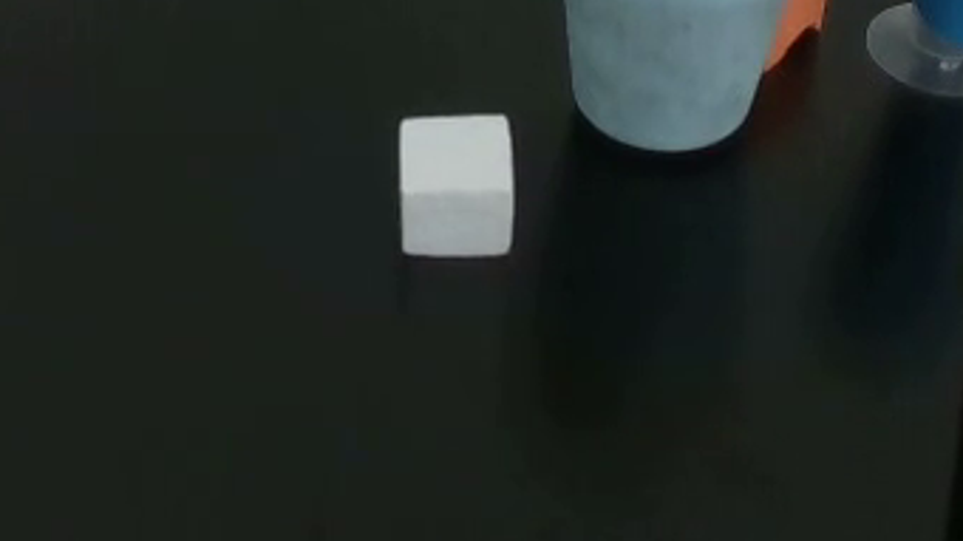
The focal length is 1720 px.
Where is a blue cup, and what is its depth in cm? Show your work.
Location: (672, 35)
Opposite edges: (569, 19), (775, 30)
Size in the image = sqrt((775 - 569)^2 + (30 - 19)^2) = 206 px
Actual size ≈ 6.5 cm
Distance = focal length * actual size / size in the image = 1720 * 6.5 / 206 = 54.3 cm
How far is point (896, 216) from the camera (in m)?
0.55
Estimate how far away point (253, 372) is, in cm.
48.5
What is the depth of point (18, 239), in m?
0.53
